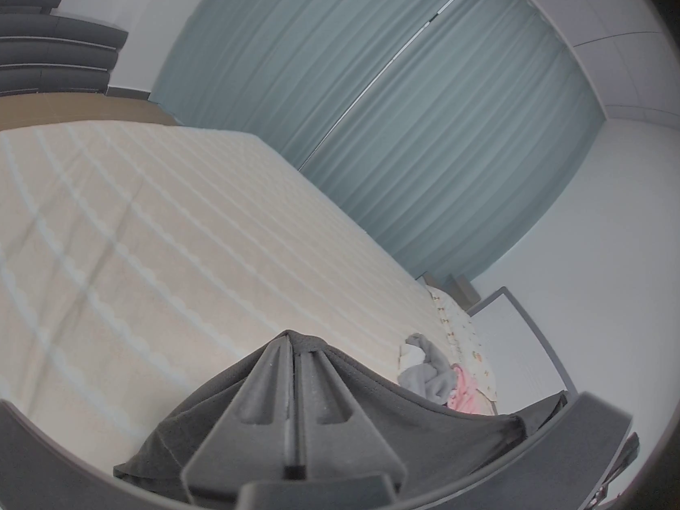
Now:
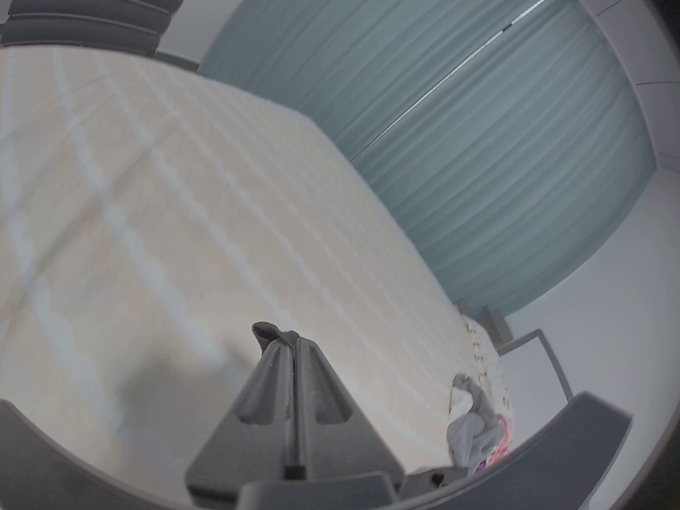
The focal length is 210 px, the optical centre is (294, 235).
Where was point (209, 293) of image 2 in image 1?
[181, 284]
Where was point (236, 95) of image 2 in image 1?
[184, 135]
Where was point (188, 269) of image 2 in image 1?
[167, 273]
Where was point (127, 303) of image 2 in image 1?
[138, 294]
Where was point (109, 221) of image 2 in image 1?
[119, 253]
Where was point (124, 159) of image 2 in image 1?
[116, 214]
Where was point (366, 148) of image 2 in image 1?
[313, 153]
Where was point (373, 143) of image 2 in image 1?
[318, 147]
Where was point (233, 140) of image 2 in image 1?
[185, 181]
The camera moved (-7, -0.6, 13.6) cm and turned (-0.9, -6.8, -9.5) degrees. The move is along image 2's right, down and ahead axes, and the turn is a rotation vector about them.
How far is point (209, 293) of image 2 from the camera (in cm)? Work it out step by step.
Same point in image 1: (181, 284)
Lens distortion: too large to triangulate
Depth ≈ 16.4 cm
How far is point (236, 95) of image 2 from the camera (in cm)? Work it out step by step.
Same point in image 1: (184, 135)
Lens distortion: too large to triangulate
Depth ≈ 49.9 cm
